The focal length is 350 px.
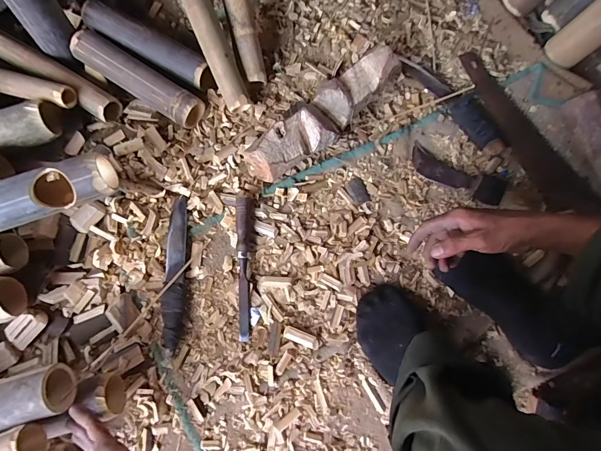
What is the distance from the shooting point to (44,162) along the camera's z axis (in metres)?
0.607

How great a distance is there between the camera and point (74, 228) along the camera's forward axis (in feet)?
1.969

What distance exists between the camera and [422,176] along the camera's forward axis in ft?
2.096

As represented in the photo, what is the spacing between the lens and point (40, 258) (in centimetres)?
59.3

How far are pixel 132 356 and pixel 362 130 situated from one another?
566 mm

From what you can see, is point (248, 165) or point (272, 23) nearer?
point (248, 165)

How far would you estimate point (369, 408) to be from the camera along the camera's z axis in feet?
1.837

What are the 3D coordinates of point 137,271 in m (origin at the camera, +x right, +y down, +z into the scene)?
(-0.279, 0.079, 0.593)

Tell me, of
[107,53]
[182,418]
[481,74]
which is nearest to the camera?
[182,418]

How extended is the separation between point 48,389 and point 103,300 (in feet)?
0.507

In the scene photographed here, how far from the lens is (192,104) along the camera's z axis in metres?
0.604

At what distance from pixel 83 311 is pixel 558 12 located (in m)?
1.038

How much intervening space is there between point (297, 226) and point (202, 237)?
0.170 metres

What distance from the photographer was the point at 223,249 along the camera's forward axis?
0.611 m

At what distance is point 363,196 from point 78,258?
1.671 feet

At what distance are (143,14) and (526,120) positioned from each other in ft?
2.567

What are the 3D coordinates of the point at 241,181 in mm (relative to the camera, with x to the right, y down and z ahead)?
(-108, -80, 632)

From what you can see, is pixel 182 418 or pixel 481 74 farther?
pixel 481 74

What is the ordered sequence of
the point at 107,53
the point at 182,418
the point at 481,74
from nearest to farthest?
1. the point at 182,418
2. the point at 107,53
3. the point at 481,74

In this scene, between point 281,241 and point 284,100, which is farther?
point 284,100

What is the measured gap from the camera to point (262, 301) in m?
0.584

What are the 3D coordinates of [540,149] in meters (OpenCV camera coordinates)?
(0.457, -0.144, 0.658)

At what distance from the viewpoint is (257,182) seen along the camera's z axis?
2.093ft
